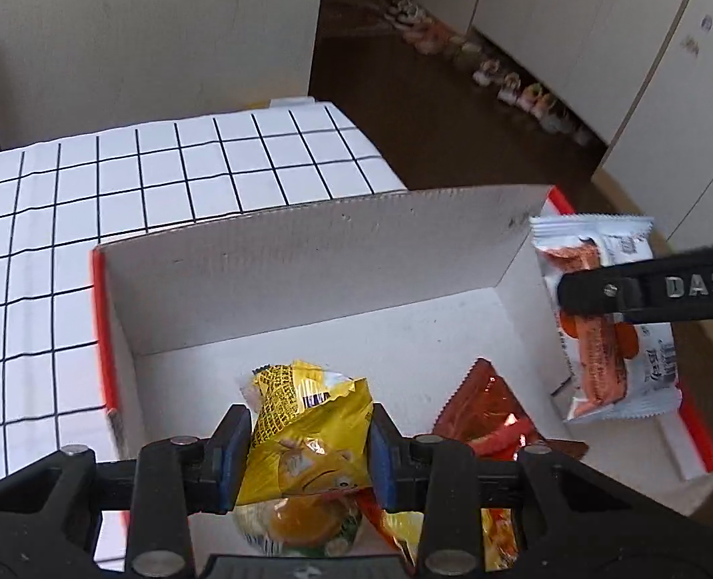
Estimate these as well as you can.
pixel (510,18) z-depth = 2004 millimeters
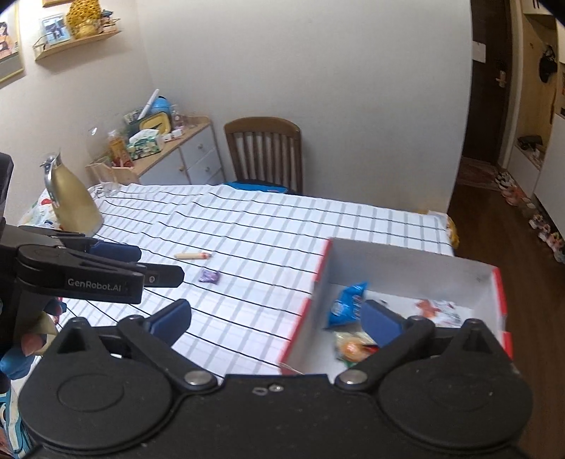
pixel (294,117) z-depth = 1184 millimeters
